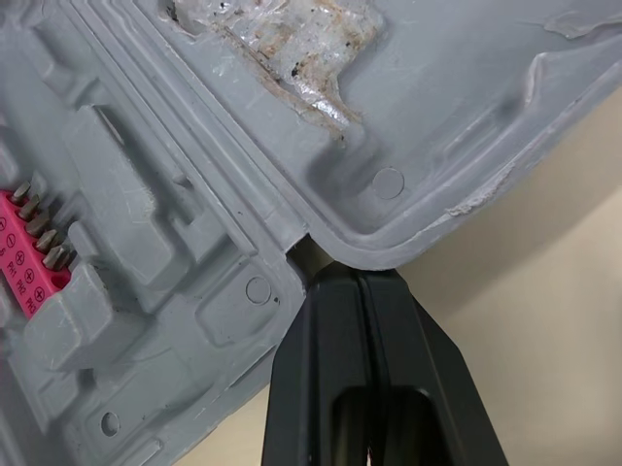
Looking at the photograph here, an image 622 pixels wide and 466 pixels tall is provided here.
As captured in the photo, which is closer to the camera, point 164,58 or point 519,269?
point 519,269

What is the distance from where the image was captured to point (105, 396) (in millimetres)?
121

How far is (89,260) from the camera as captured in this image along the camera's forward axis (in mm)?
120

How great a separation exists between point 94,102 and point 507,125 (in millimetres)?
130

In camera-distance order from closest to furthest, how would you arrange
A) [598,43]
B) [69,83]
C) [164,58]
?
[598,43] → [164,58] → [69,83]

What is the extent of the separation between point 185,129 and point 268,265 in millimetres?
48

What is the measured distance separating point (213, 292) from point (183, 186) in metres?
0.032

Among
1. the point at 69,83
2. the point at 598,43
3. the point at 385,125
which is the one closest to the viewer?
the point at 598,43

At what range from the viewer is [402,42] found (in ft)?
0.321

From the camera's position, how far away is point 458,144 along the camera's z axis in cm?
8.8

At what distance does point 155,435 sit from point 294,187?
7.4 cm

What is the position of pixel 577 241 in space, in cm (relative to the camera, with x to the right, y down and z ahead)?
(6.1, 0.2, 8.7)

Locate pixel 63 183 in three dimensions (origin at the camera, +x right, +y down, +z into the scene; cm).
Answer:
(-8.9, -1.8, 13.5)

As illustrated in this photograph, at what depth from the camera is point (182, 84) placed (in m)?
0.112

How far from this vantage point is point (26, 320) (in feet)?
0.424

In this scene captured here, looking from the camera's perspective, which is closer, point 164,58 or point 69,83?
point 164,58

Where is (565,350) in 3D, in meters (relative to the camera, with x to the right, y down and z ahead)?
(0.057, 0.027, 0.087)

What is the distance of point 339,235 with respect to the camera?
0.087 metres

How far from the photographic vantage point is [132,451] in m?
0.104

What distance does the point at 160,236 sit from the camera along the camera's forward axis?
10.7cm

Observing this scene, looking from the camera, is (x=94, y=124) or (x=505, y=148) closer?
(x=505, y=148)

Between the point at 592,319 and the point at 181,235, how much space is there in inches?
4.11

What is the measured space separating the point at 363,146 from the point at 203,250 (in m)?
0.052
